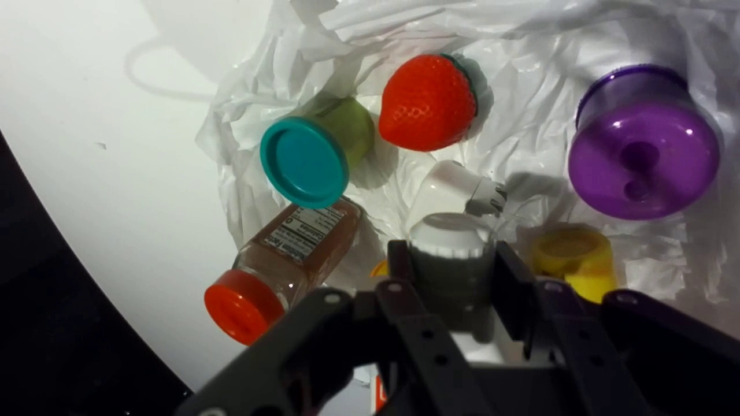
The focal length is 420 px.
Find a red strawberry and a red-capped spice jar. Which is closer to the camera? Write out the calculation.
Red strawberry: at (428, 111), depth ≈ 19.2 cm
Red-capped spice jar: at (289, 257), depth ≈ 24.0 cm
Depths: 19.2 < 24.0
Closer to the camera: red strawberry
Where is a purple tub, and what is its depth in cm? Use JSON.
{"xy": [643, 159], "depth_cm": 14.7}
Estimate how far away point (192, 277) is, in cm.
45.6
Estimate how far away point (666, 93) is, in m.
0.150
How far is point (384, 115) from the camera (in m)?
0.201
